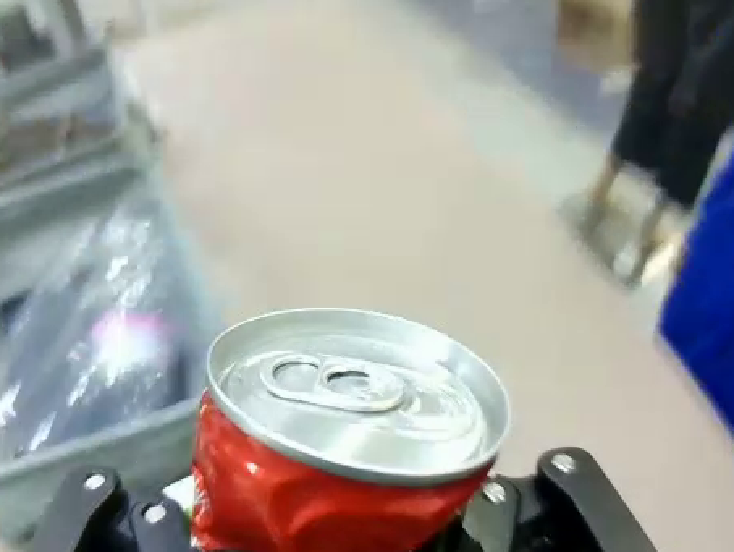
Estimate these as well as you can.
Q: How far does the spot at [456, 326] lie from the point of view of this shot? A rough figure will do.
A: About 0.46 m.
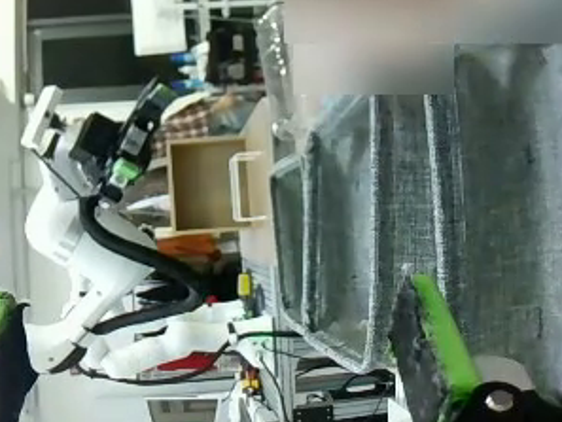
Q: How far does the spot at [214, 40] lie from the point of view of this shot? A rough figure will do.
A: About 4.94 m.
